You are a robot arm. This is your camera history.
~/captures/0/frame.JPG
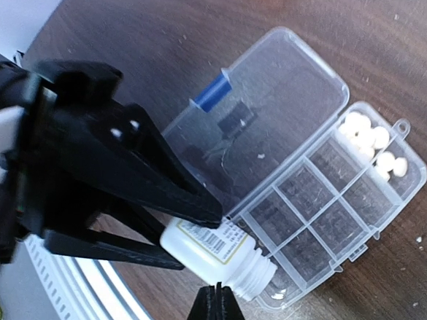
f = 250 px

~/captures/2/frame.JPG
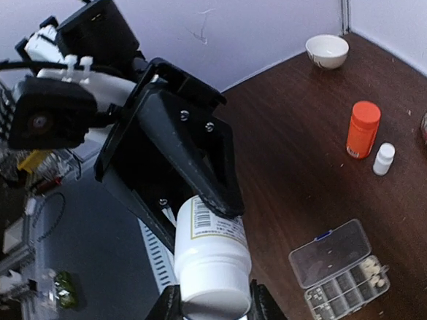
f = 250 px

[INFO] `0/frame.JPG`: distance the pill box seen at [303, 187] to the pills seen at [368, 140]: 5.1 cm
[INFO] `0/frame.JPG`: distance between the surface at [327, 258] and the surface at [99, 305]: 20.6 cm
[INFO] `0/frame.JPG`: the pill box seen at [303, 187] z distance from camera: 14.7 cm
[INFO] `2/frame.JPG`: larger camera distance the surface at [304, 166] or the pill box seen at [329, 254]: the surface at [304, 166]
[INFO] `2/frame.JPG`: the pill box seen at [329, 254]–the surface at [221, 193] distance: 33.5 cm
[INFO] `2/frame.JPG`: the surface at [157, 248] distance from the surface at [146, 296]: 9.9 cm
